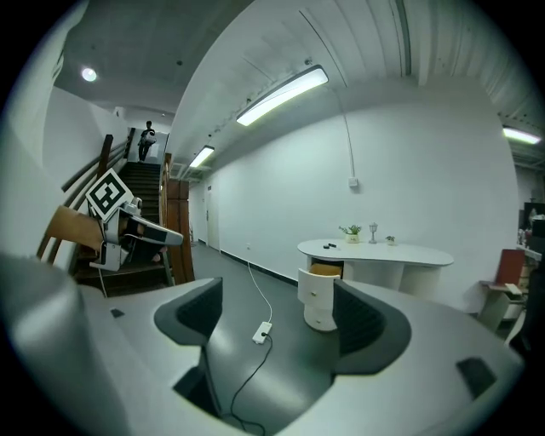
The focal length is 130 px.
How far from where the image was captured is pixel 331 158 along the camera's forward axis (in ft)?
4.432

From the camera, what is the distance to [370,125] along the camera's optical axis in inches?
39.70

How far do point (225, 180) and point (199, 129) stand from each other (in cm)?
132.6

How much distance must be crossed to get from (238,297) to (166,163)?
9.692 ft

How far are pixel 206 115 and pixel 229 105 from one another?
0.460 meters

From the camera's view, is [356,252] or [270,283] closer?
[356,252]

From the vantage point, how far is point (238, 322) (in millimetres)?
1028

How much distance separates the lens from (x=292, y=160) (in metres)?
1.708

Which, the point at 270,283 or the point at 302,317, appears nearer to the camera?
the point at 302,317

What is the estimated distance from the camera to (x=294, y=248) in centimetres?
173.5

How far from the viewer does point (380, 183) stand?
1041 mm

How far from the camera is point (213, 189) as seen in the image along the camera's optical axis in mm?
3506

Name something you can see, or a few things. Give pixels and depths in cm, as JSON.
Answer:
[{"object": "open drawer", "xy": [321, 285], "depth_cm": 65.4}]

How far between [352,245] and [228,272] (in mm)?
2028

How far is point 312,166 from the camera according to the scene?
1.523 metres

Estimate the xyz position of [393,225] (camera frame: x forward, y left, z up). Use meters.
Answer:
(0.959, -1.114, -0.065)

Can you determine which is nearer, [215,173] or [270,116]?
[270,116]

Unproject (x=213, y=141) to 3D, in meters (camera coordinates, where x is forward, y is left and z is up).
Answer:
(2.527, 1.419, 1.752)
